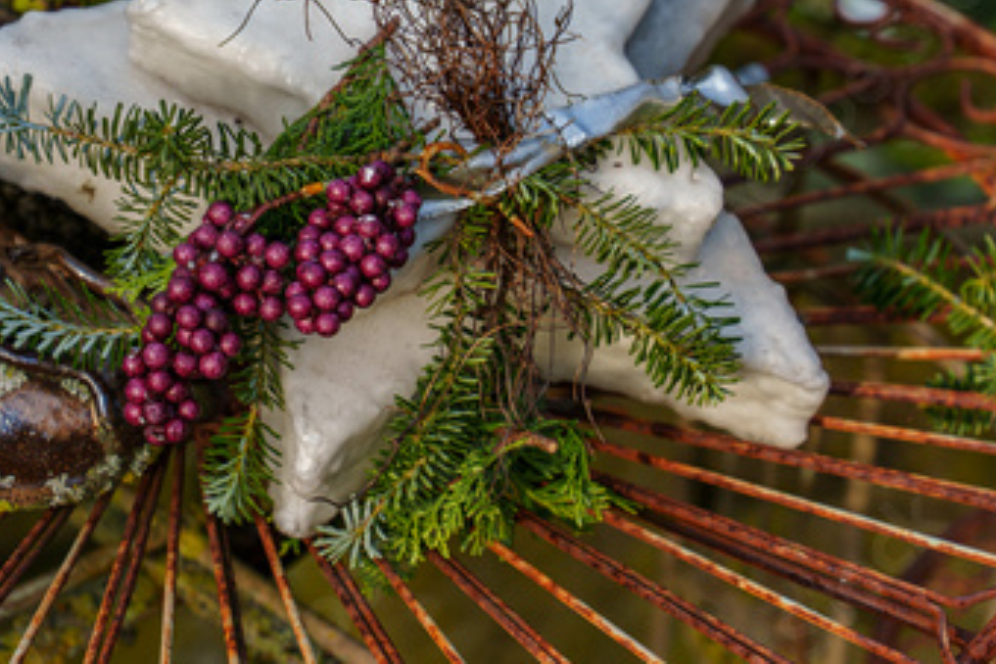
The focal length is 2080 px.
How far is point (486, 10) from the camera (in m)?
0.697
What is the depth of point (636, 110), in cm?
68.6
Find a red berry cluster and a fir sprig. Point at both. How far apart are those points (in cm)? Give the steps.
Red berry cluster: pixel (262, 289), depth ≈ 64.8 cm
Fir sprig: pixel (468, 427), depth ≈ 67.8 cm
Difference across the image ≈ 8.1 cm
Depth difference = 67.8 − 64.8 = 3.0 cm
Total distance = √(difference across the image² + depth difference²) = √(8.1² + 3.0²) = 8.6 cm
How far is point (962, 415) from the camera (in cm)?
75.2
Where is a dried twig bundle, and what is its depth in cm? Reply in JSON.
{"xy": [439, 7], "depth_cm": 69.0}
